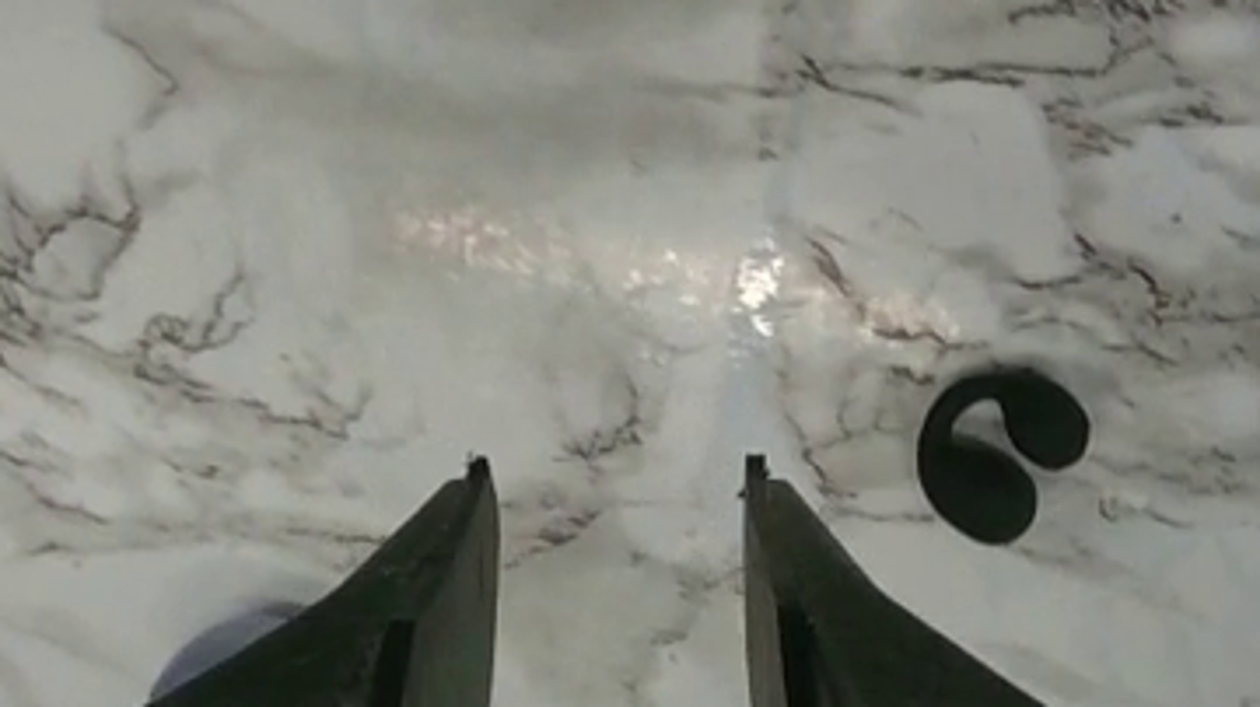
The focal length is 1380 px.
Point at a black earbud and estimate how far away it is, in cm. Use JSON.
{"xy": [981, 491], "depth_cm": 21.0}
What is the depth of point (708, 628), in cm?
24.2
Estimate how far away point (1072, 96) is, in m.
0.19
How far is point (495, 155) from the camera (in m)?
0.23
